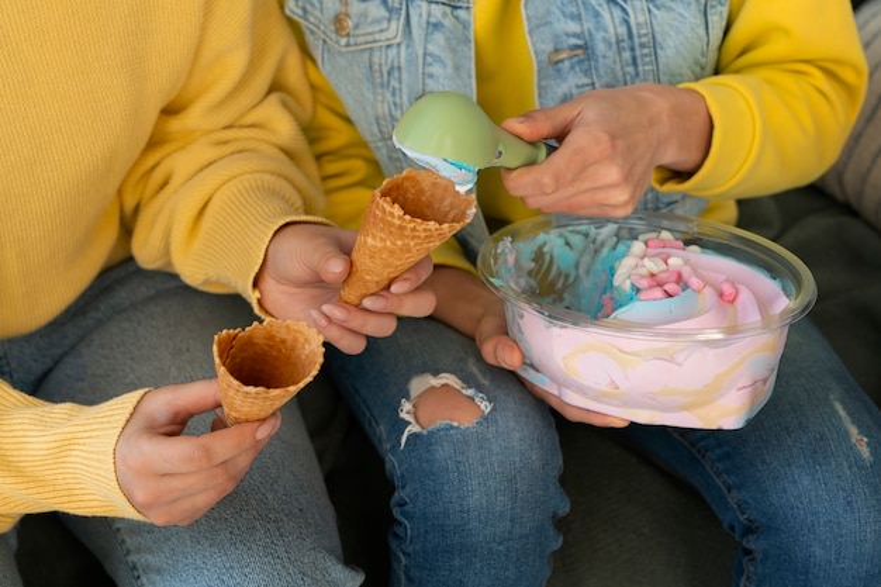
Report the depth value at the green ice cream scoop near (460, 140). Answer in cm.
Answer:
87.9 cm
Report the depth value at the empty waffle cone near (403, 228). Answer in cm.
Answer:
84.0 cm
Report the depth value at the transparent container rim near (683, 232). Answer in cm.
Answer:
104.3 cm
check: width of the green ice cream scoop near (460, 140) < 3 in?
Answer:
yes
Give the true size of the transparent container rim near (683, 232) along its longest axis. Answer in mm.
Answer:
214 mm
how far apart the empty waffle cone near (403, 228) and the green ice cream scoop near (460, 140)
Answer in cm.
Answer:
7.2 cm
